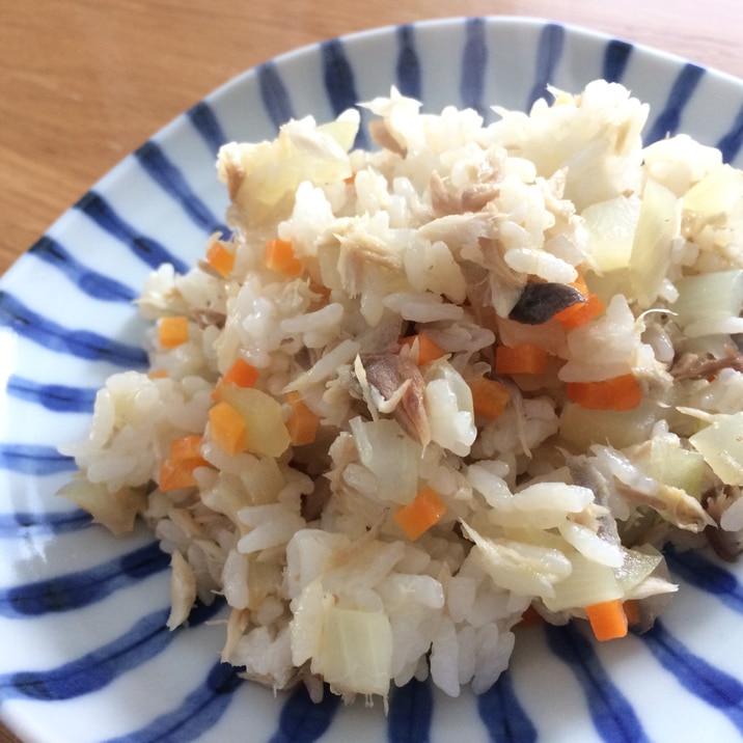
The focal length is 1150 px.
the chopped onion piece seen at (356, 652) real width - 10 mm.
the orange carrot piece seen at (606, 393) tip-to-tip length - 10 mm.
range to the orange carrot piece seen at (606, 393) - 159 mm.
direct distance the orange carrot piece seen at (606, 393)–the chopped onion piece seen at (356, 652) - 49 mm.
